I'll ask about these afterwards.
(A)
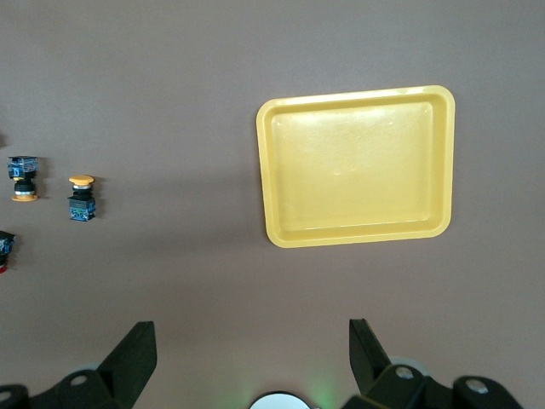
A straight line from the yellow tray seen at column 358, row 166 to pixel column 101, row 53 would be 49 centimetres long.
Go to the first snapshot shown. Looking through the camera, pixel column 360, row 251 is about 63 centimetres away.
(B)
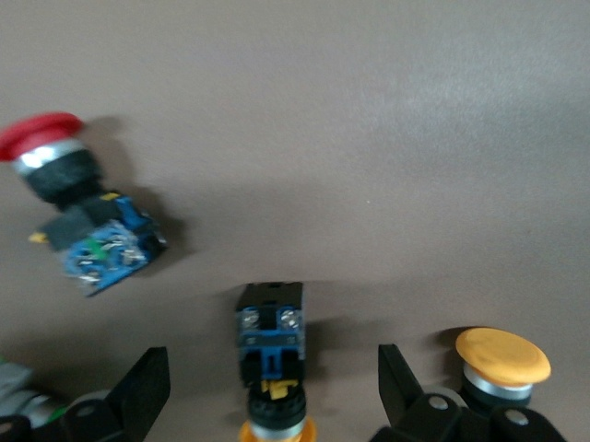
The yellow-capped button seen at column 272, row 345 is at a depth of 15 centimetres.
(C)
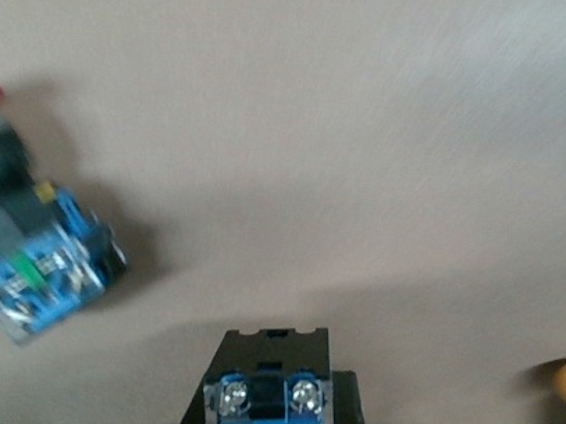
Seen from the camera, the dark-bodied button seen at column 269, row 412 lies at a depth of 12 centimetres.
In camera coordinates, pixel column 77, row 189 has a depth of 19 centimetres.
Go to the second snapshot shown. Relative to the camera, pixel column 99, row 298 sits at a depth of 19 centimetres.
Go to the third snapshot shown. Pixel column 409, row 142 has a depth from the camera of 18 centimetres.
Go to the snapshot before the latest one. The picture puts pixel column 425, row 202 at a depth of 18 centimetres.
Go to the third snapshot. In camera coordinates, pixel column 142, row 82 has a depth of 19 centimetres.
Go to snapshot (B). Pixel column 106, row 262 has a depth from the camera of 16 centimetres.
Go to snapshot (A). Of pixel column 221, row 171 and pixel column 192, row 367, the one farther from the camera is pixel column 192, row 367.
